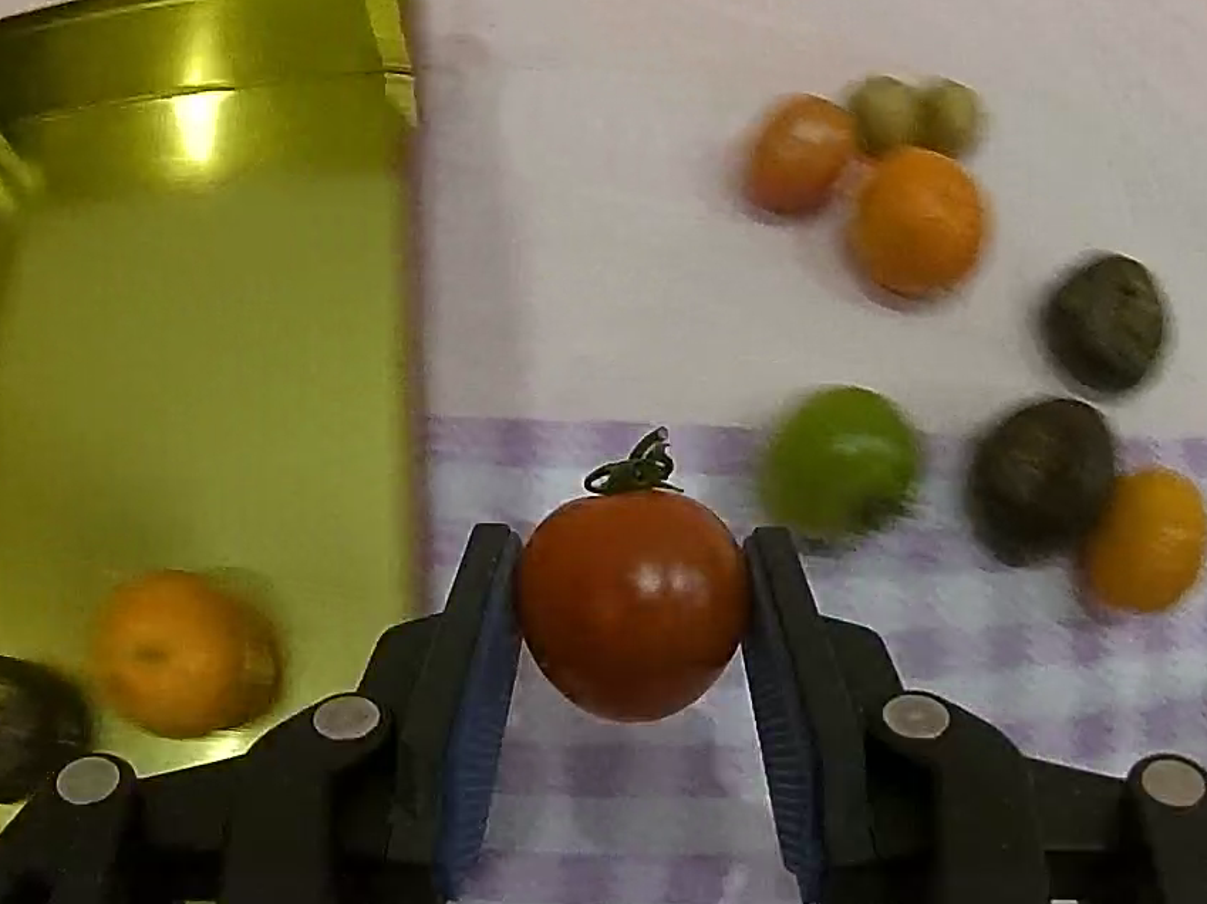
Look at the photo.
Operator: If the dark fruit at (14, 724) is the reference, is the red tomato at (633, 607) farther from the camera or closer?
Robot: closer
Operator: Which way across the photo must the red tomato at (633, 607) be dragged so that it reaches the green tomato at (842, 461)? Answer right or left.
Robot: right
Operator: Is the green tomato at (842, 461) to the left or right of the dark fruit at (14, 724) in the image?
Robot: right
Operator: Which is it in the photo: is the dark fruit at (14, 724) up or down from the green tomato at (842, 461)?
Robot: down
Operator: Does the red tomato at (633, 607) measure under 2cm across? True or false?
Robot: false
Operator: In comparison to the green tomato at (842, 461), how is the red tomato at (633, 607) placed relative to the camera: farther or closer?
Robot: closer
